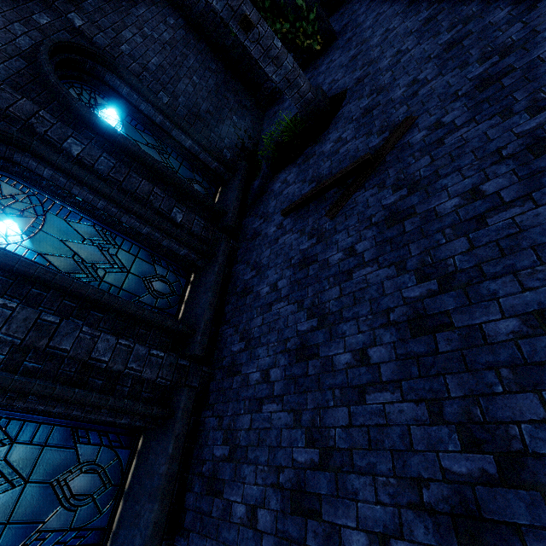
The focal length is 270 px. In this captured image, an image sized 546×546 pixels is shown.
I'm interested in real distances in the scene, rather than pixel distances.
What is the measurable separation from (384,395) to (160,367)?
10.7 feet

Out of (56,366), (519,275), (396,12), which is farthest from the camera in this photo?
(396,12)

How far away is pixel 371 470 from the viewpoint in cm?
240

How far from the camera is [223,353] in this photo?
16.0ft

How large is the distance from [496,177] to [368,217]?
146cm

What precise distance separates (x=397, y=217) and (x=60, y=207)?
17.0 feet

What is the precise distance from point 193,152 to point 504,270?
22.3ft

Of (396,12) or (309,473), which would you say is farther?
(396,12)

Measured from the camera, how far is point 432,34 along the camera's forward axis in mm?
4961

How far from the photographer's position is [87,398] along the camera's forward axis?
328cm

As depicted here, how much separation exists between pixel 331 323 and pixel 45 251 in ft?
14.2

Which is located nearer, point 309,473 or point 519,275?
point 519,275

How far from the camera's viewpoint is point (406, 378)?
255 cm

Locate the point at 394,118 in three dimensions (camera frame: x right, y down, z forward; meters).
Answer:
(2.04, -2.60, 4.59)

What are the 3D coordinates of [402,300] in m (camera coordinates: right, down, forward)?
(1.39, 0.30, 2.94)

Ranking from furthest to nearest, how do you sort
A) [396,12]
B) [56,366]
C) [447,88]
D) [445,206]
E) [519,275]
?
[396,12] > [447,88] > [56,366] > [445,206] > [519,275]

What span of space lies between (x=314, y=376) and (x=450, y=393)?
4.69 ft

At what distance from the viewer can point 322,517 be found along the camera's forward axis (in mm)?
2498

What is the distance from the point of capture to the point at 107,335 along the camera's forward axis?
12.7ft

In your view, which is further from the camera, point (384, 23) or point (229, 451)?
point (384, 23)

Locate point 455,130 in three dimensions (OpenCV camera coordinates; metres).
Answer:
(2.37, -1.85, 3.53)

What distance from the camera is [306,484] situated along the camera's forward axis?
2.74m

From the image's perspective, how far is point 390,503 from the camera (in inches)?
86.4
